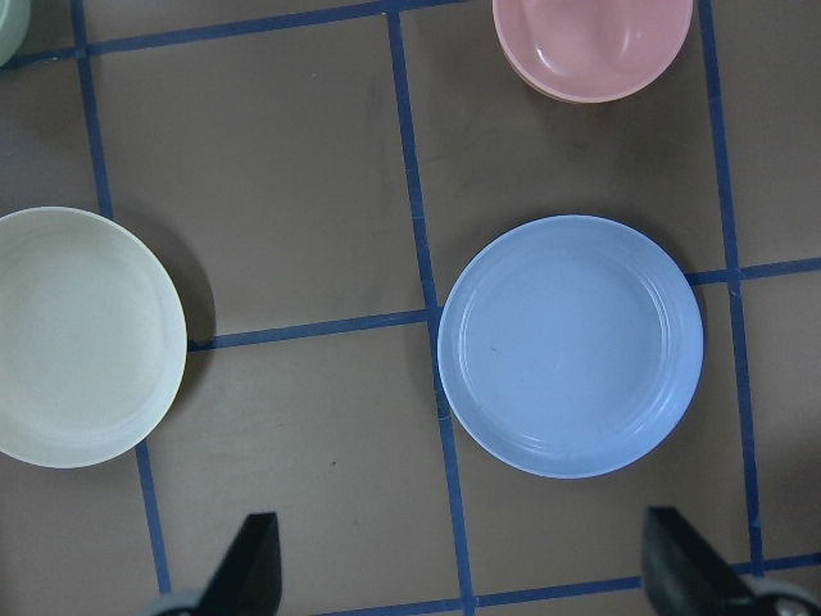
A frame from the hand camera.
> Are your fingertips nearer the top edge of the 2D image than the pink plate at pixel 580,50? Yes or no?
No.
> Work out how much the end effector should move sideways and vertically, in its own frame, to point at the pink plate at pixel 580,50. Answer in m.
Go 0.114m to the right and 0.219m up.
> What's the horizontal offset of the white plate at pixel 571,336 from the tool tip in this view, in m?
Should be 0.112m to the right.
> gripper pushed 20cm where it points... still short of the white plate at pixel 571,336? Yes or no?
Yes.
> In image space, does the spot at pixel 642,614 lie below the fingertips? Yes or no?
Yes.
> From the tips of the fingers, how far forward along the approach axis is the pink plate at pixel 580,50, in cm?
Looks like 31.8cm.
